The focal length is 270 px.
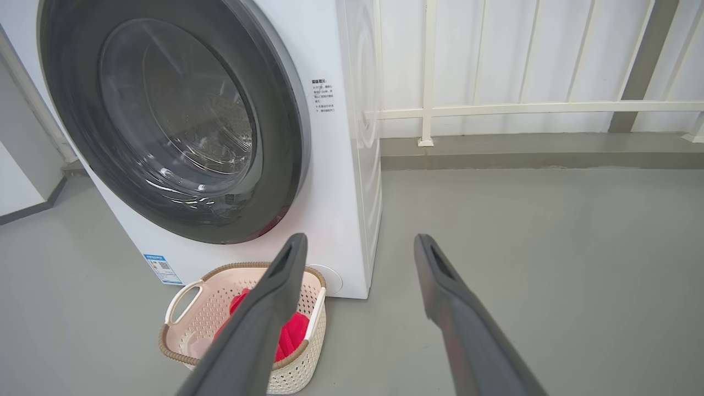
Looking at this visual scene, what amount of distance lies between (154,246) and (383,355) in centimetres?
63.1

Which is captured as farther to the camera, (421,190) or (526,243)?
(421,190)

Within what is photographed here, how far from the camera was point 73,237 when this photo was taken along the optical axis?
3.734 ft

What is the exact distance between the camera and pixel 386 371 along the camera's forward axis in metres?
0.545

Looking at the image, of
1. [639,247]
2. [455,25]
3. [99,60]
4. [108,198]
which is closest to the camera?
[99,60]

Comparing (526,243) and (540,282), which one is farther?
(526,243)

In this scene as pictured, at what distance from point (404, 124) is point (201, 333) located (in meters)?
1.232

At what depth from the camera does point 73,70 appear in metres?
0.438

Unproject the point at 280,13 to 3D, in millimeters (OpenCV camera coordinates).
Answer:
(-94, -284, 361)

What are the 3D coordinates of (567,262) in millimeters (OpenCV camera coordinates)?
(599, 112, 725)

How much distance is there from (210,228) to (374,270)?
0.442 metres

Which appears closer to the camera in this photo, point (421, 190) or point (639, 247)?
point (639, 247)

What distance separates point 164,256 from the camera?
709 millimetres

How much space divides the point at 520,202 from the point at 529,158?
31.3 cm

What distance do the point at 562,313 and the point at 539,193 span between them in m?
0.573

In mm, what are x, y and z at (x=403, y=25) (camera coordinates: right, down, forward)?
(229, -834, 1123)

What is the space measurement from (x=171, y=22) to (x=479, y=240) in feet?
2.891

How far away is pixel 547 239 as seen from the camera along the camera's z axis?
0.807m

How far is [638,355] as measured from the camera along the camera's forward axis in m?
0.503

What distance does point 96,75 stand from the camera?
454 mm

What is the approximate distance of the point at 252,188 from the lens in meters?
0.496

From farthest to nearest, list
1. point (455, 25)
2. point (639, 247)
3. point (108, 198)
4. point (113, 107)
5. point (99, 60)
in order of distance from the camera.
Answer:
point (455, 25)
point (639, 247)
point (108, 198)
point (113, 107)
point (99, 60)

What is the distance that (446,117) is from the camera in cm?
136.5
